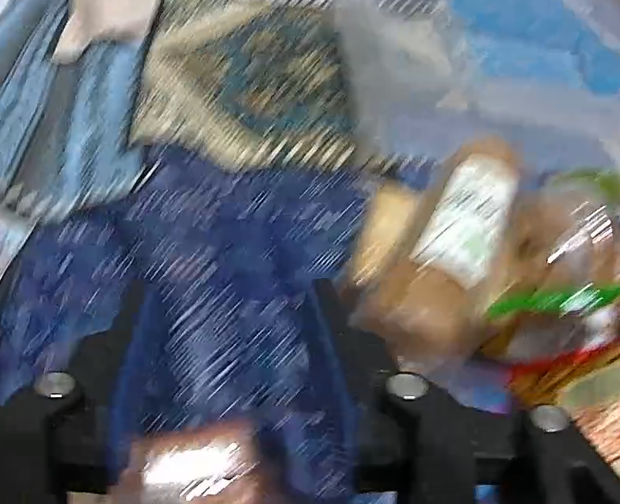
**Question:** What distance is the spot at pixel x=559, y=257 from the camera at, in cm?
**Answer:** 18.4 cm

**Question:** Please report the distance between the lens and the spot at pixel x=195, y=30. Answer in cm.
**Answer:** 32.7 cm

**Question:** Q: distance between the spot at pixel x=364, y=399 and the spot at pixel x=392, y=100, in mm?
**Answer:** 269 mm

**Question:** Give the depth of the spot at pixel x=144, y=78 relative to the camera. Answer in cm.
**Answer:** 28.3 cm

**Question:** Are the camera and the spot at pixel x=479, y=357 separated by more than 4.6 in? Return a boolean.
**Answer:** True

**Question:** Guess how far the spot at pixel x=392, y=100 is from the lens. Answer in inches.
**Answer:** 12.4 in

